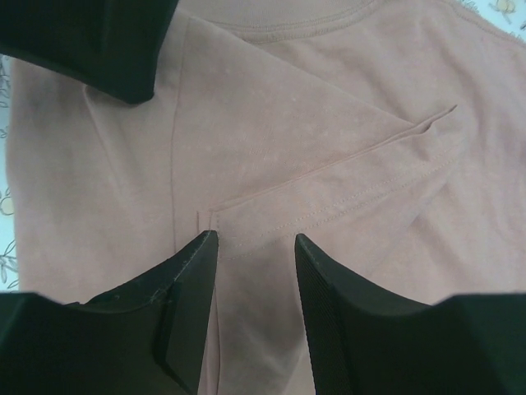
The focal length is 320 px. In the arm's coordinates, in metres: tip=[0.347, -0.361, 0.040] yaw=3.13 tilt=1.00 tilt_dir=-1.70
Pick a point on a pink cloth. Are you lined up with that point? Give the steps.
Pink cloth: at (357, 125)
Spot straight below the gripper: (247, 239)
Offset right in the picture ≈ 0.063 m
Offset up in the picture ≈ 0.065 m
Picture right, in the arm's axes = (cos(yaw), sin(yaw)) = (cos(3.13), sin(3.13)) = (-1.000, 0.012)
Picture up, in the arm's axes = (-sin(yaw), cos(yaw)) = (-0.012, -1.000)
Move = offset right * picture right + offset up * picture up = 0.063 * (-1.000, 0.012) + 0.065 * (-0.012, -1.000) = (-0.064, -0.064) m
New position = tip + move = (0.347, -0.361) + (-0.064, -0.064) = (0.283, -0.425) m
Length of the move = sqrt((-0.064)^2 + (-0.064)^2) = 0.091 m
Lined up (within 0.02 m)? 0.091 >= 0.02, so no
